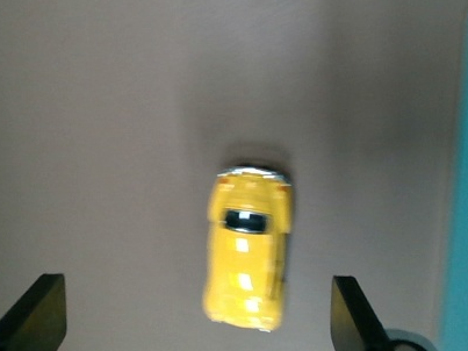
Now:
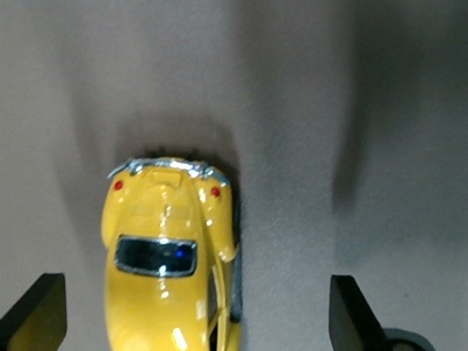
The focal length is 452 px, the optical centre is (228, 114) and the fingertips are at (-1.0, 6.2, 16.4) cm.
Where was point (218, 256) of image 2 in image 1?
[281, 228]
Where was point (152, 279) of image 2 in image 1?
[243, 234]
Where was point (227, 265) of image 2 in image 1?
[285, 235]
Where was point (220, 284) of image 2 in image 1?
[280, 246]
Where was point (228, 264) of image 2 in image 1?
[285, 235]
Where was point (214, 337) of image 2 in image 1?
[274, 278]
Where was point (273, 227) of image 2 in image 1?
[312, 217]
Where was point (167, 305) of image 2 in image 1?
[250, 250]
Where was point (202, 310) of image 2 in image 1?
[271, 257]
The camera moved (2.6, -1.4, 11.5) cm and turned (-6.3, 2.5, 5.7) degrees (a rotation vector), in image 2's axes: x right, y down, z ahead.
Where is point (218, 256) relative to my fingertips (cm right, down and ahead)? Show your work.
In image 1: (281, 228)
Lens distortion: small
With the camera's turn undone = (281, 228) rotated by (6.3, -2.5, -5.7) degrees = (269, 171)
Parallax in y = 171 - 256 = -85 px
Pixels from centre = 171 - 114 = 57 px
Depth = (focal length * move down - pixels from centre * move ahead) / parallax = (452 * (-1.4) - 57 * 11.5) / (-85) = (-632.8 - 655.5) / (-85) = -1288.3 / (-85) = 15.2 cm
Right of the camera = (x - centre x) * depth / focal length = (218 - 228) * 15.2 / 452 = -0.3 cm
Down from the camera = (y - centre y) * depth / focal length = (256 - 114) * 15.2 / 452 = 4.8 cm
Offset = (right, down, depth) - fingertips = (-0.3, 4.8, 15.2) - (-1.0, 6.2, 16.4) = (0.7, -1.4, -1.2) cm
Between the fingers? maybe
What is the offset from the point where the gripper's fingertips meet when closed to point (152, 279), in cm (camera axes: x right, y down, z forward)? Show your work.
In image 1: (243, 234)
Lens distortion: small
With the camera's turn undone = (243, 234) rotated by (6.3, -2.5, -5.7) degrees = (232, 181)
Parallax in y = 181 - 279 = -98 px
Pixels from centre = 181 - 114 = 67 px
Depth = (focal length * move down - pixels from centre * move ahead) / parallax = (452 * (-1.4) - 67 * 11.5) / (-98) = (-632.8 - 770.5) / (-98) = -1403.3 / (-98) = 14.3 cm
Right of the camera = (x - centre x) * depth / focal length = (152 - 228) * 14.3 / 452 = -2.4 cm
Down from the camera = (y - centre y) * depth / focal length = (279 - 114) * 14.3 / 452 = 5.2 cm
Offset = (right, down, depth) - fingertips = (-2.4, 5.2, 14.3) - (-1.0, 6.2, 16.4) = (-1.4, -1.0, -2.1) cm
Between the fingers? maybe
